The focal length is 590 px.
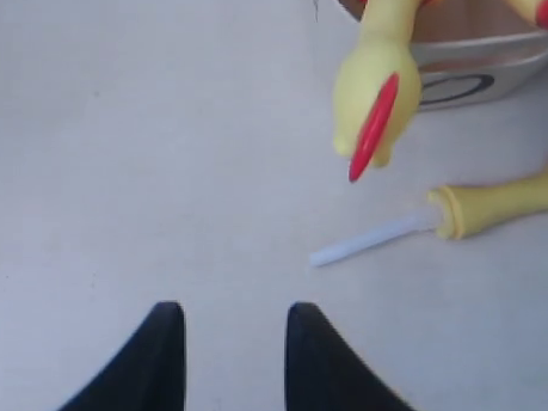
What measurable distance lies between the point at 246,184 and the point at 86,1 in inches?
8.13

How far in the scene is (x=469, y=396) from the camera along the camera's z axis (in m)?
0.424

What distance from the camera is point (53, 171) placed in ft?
1.473

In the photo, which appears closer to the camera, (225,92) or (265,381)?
(265,381)

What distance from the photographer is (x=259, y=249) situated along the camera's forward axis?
44.0 cm

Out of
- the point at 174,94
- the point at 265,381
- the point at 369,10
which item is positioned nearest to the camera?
the point at 369,10

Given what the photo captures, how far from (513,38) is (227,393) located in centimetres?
29.0

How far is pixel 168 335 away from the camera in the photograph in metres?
0.099

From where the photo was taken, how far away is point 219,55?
47.0 centimetres

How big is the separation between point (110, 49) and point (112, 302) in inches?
8.02

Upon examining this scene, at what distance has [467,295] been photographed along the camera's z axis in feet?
1.433

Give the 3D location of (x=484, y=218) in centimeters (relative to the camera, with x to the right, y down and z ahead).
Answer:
(14.3, 0.8, 41.8)

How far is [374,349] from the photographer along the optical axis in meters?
0.428

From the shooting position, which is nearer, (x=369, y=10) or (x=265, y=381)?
(x=369, y=10)

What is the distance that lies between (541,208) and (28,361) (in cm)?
38.2

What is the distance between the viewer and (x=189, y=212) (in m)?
0.445

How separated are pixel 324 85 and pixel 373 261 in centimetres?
14.2

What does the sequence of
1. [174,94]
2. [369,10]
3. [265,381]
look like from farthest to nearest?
1. [174,94]
2. [265,381]
3. [369,10]

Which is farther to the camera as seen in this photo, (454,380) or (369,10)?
(454,380)

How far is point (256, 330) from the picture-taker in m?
0.429

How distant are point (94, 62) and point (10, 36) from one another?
0.249ft

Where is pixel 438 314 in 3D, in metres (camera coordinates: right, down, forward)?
(0.117, 0.078, 0.434)

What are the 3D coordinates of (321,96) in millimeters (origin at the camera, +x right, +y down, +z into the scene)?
(37, -86, 464)
